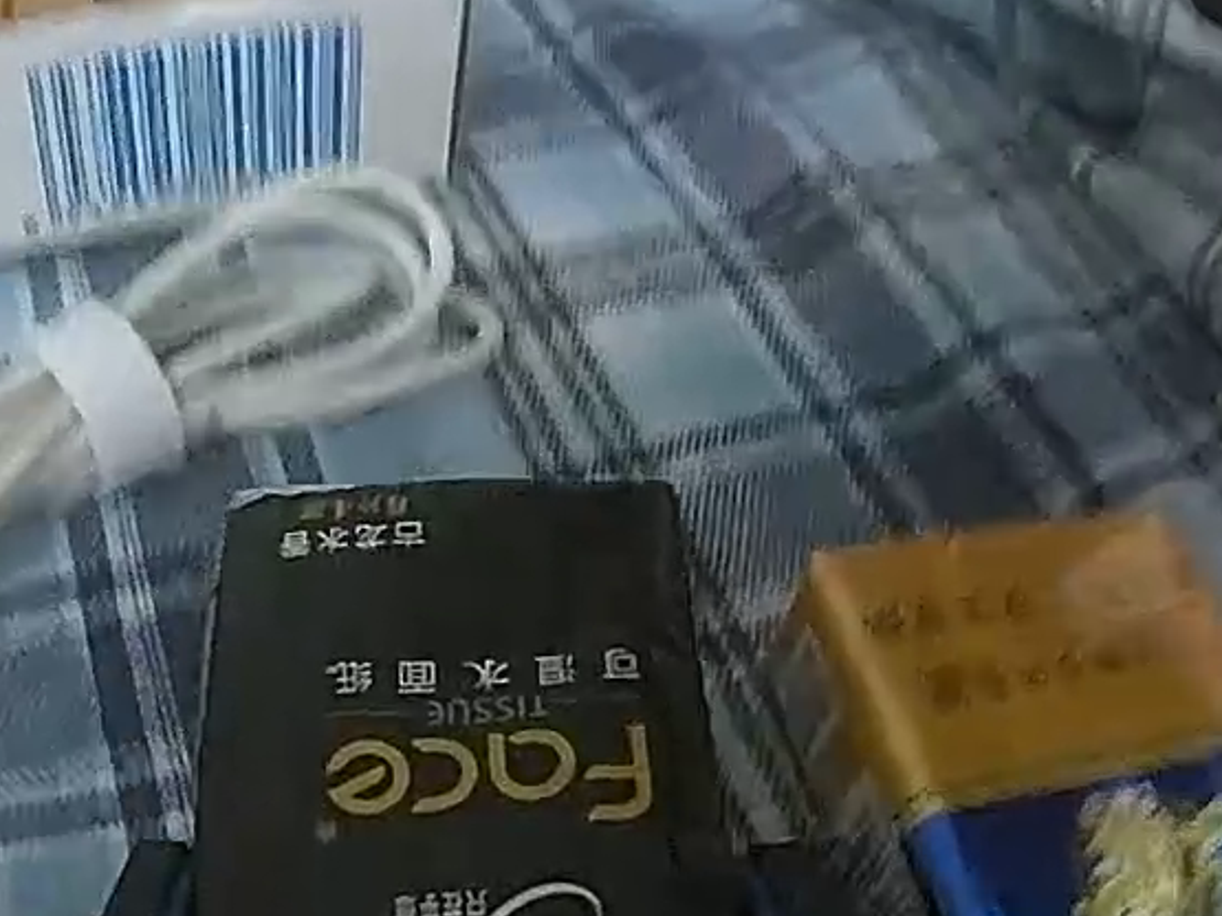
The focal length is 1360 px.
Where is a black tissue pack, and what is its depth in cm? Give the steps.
Pixel: (472, 782)
Edges: (197, 794), (723, 787)
Size in the image = sqrt((723 - 197)^2 + (794 - 787)^2) = 526 px
True size: about 4.6 cm
Distance = focal length * true size / size in the image = 1360 * 4.6 / 526 = 11.9 cm
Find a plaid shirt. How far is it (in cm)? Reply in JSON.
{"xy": [912, 276], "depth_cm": 20.3}
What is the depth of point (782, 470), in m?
0.183
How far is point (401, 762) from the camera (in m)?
0.115
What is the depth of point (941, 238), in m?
0.211
